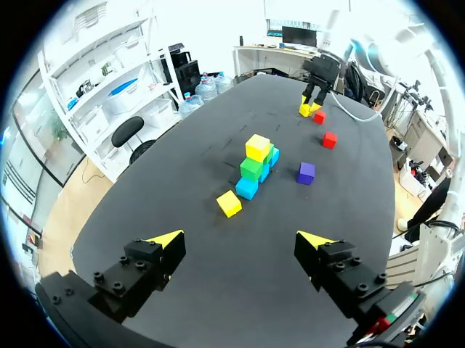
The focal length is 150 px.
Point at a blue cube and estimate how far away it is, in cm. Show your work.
Location: (245, 188)
Opposite edges: (237, 183), (256, 192)
Span in the image = sqrt((256 - 237)^2 + (192 - 183)^2) = 21 px
Real span ≈ 3.6 cm
Distance from the camera = focal length * real span / span in the image = 150 * 3.6 / 21 = 25.7 cm
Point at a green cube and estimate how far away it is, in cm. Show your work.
Location: (251, 168)
Opposite edges: (247, 178), (254, 161)
Span in the image = sqrt((254 - 247)^2 + (178 - 161)^2) = 18 px
Real span ≈ 3.2 cm
Distance from the camera = focal length * real span / span in the image = 150 * 3.2 / 18 = 26.7 cm
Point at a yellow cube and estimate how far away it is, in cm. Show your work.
Location: (229, 203)
Opposite edges: (223, 194), (236, 212)
Span in the image = sqrt((236 - 223)^2 + (212 - 194)^2) = 22 px
Real span ≈ 3.7 cm
Distance from the camera = focal length * real span / span in the image = 150 * 3.7 / 22 = 25.2 cm
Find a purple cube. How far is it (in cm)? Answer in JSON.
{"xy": [306, 177], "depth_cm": 27.4}
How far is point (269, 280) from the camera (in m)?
0.196
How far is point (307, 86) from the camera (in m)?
0.391
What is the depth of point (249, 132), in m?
0.397
